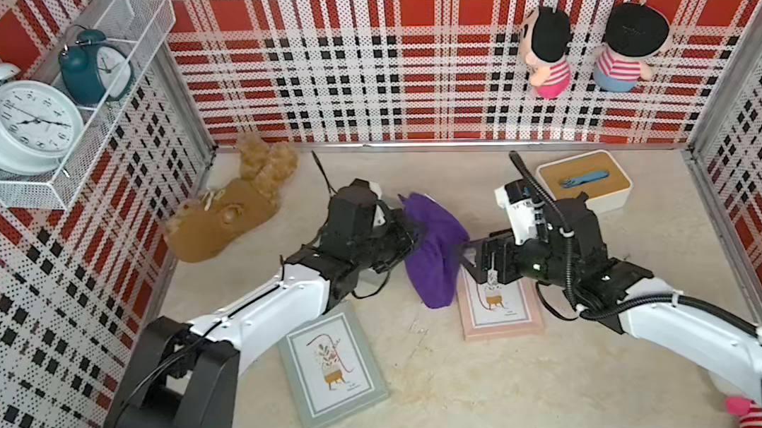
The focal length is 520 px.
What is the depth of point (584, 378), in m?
0.895
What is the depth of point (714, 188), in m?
1.211
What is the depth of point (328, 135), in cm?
128.2
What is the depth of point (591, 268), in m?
0.658
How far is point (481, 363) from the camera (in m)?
0.905
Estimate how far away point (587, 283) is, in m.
0.659
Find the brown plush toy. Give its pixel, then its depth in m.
(205, 225), 0.981 m
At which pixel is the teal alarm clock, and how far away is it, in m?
(96, 71), 0.721 m
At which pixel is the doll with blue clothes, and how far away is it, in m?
(636, 32), 0.940 m
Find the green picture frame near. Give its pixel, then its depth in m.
(332, 379), 0.874 m
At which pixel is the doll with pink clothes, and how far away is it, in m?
(546, 42), 0.993 m
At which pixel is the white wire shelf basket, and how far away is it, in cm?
(138, 23), 92.1 cm
